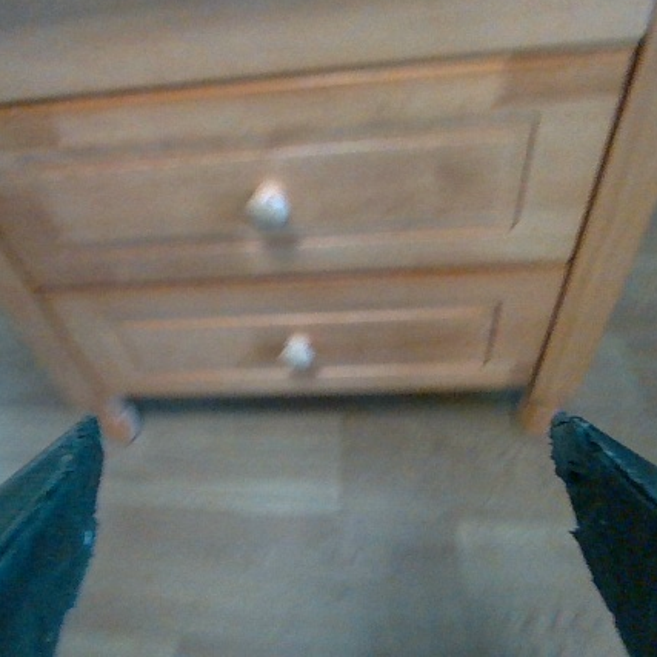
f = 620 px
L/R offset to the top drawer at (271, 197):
0.3 inches to the left.
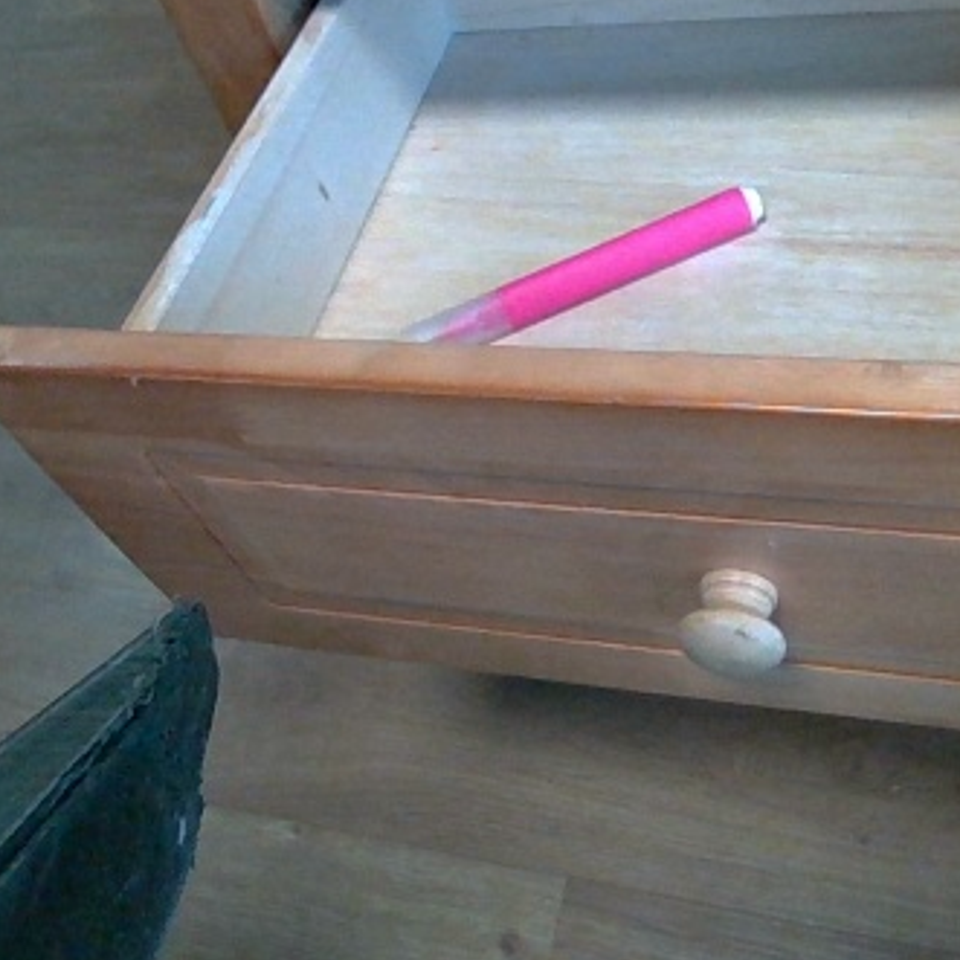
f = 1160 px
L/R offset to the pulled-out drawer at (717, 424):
0.8 inches to the right.
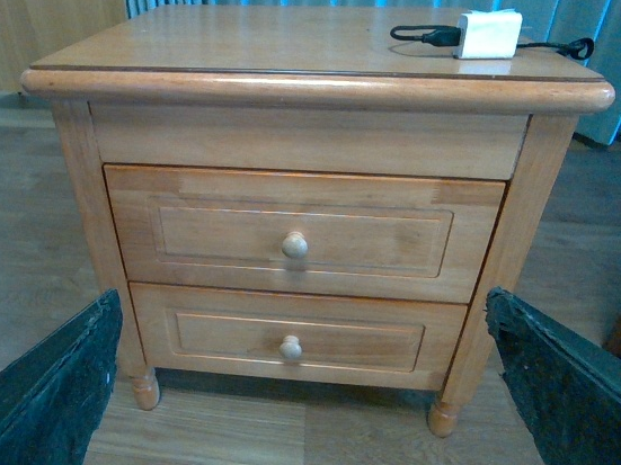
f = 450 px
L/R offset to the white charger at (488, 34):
7.3 inches to the right.
